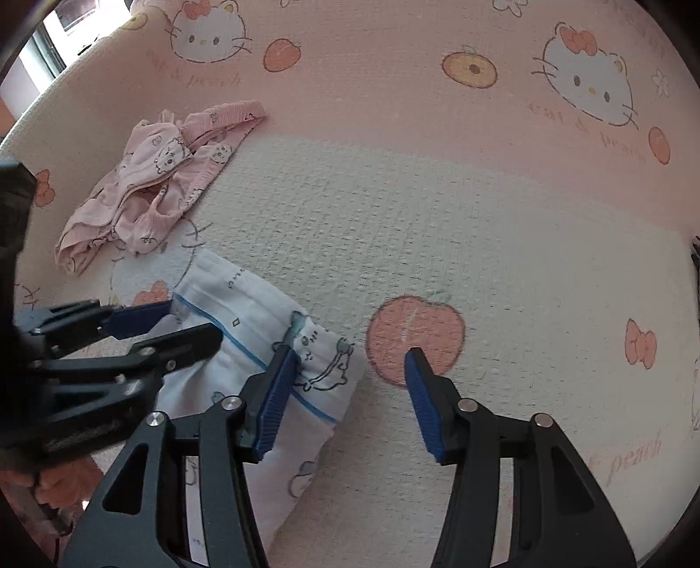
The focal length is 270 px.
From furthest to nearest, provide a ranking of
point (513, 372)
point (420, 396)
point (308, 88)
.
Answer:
point (308, 88), point (513, 372), point (420, 396)

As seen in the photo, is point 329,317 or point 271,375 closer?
point 271,375

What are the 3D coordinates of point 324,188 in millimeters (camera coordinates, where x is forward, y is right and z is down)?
(197, -19, -79)

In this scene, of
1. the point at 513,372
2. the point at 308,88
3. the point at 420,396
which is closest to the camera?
the point at 420,396

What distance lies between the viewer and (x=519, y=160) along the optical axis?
0.587 feet

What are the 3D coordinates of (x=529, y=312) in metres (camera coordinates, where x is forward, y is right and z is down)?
(0.136, 0.109, 0.013)

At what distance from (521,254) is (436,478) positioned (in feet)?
0.48

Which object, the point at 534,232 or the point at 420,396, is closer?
the point at 420,396

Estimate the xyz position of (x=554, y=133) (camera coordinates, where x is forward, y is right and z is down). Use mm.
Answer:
(182, 213, -163)

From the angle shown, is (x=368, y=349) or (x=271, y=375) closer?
(x=271, y=375)

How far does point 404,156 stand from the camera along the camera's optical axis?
19.6cm

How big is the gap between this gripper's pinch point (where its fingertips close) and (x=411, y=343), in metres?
0.04

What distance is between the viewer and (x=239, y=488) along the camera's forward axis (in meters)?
0.04

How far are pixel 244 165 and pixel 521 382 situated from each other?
10.98 inches

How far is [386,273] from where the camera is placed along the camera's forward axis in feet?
0.53

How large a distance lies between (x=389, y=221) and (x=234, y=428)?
0.496 ft

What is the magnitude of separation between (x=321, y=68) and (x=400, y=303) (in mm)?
311

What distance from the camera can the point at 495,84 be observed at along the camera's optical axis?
20.4 centimetres

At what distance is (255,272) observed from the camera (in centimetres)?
17.5

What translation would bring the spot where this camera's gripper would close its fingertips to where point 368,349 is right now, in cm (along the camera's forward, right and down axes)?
(1.7, 1.0, -0.4)

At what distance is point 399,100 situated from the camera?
0.726ft

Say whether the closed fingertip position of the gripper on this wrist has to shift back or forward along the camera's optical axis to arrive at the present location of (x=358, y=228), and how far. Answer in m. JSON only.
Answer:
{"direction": "forward", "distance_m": 0.047}

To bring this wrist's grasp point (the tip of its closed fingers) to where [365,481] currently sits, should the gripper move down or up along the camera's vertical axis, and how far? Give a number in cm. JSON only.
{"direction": "down", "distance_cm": 6.6}

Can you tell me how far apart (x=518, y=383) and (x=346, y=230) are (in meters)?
0.14

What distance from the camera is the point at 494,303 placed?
14.2 centimetres

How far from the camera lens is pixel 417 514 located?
4.16 inches

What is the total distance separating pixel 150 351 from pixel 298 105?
27.7 centimetres
